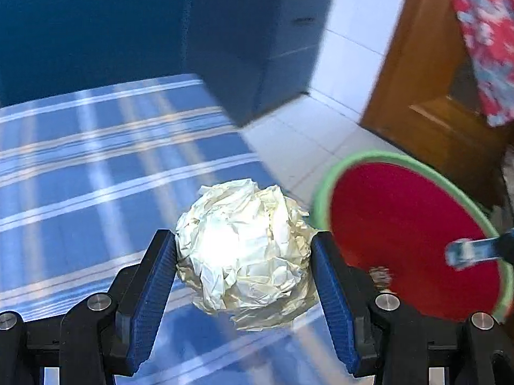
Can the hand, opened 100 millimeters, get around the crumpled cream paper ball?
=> yes
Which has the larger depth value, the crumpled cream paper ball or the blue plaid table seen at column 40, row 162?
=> the blue plaid table
